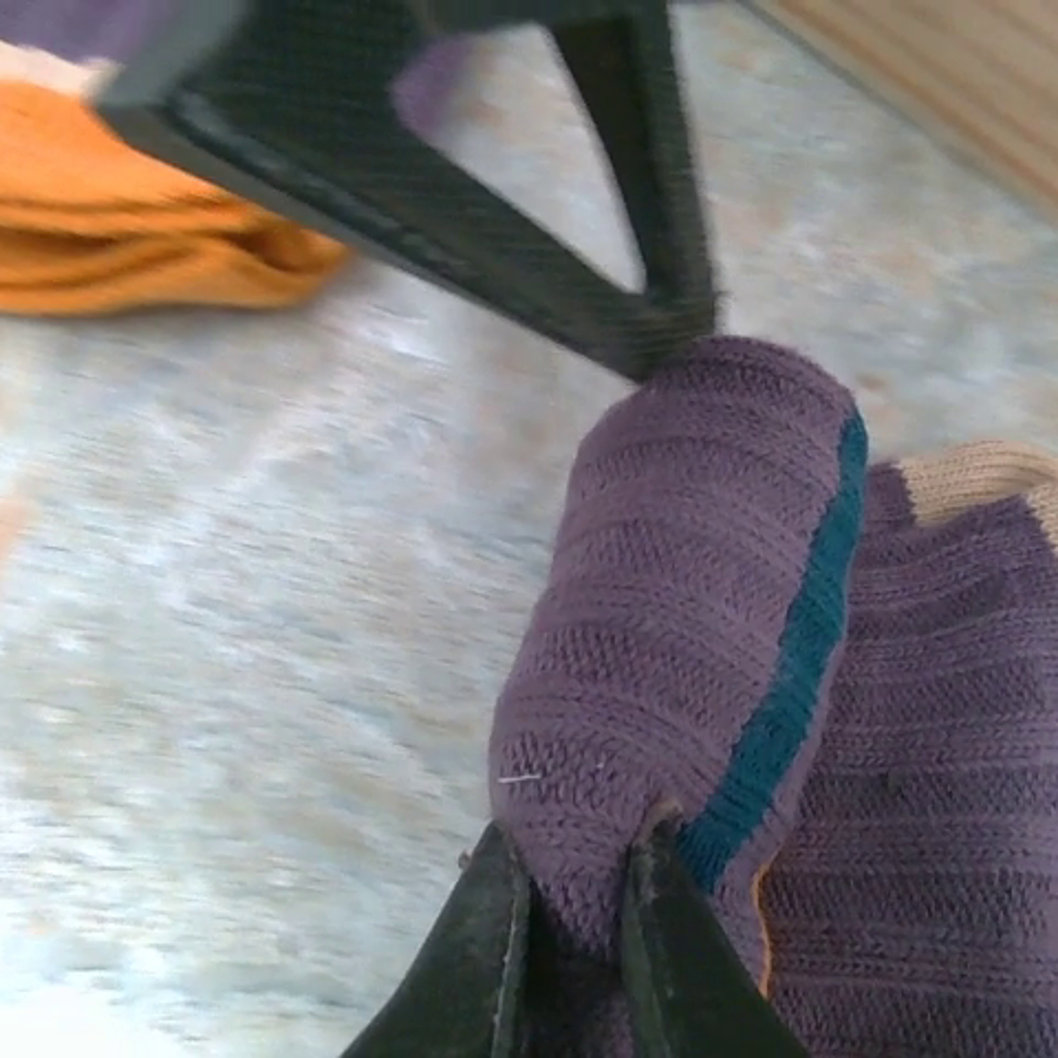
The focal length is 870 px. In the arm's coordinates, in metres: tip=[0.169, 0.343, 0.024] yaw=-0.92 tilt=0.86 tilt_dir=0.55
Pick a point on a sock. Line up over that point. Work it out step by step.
Sock: at (1, 199)
Where the gripper would land: (573, 845)
Error right in the picture: about -0.079 m
Error up in the picture: about 0.083 m
Picture right, in the arm's axes = (cos(yaw), sin(yaw)) = (cos(-0.92), sin(-0.92)) = (0.606, -0.796)
Picture up, in the arm's axes = (-sin(yaw), cos(yaw)) = (0.796, 0.606)
Move = error right * picture right + error up * picture up = -0.079 * (0.606, -0.796) + 0.083 * (0.796, 0.606) = (0.018, 0.113) m
Goal = tip + move = (0.169, 0.343) + (0.018, 0.113) = (0.187, 0.456) m
Distance to move = sqrt(0.018^2 + 0.113^2) = 0.114 m
Lined up before moving (within 0.02 m)? 0.114 >= 0.02, so no
